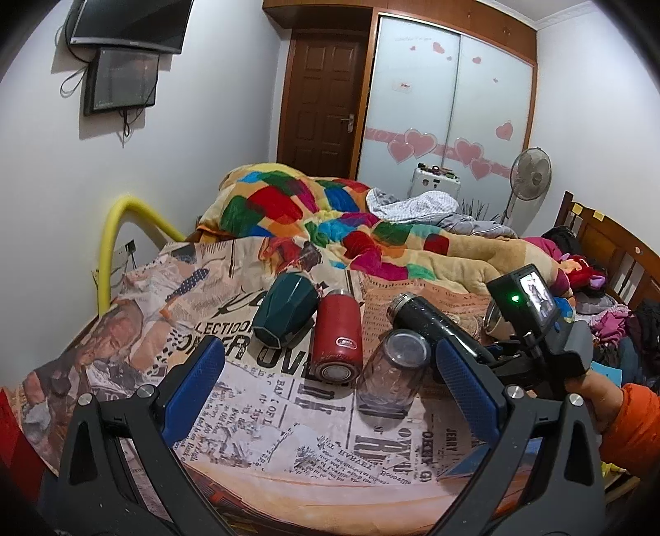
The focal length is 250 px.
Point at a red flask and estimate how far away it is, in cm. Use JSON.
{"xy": [336, 342], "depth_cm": 26.8}
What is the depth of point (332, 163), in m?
2.622
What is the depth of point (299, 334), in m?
0.345
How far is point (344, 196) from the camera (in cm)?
102.7
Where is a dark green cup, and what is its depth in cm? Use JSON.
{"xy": [285, 315], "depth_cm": 30.5}
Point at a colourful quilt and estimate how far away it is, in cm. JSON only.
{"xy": [330, 218], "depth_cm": 92.0}
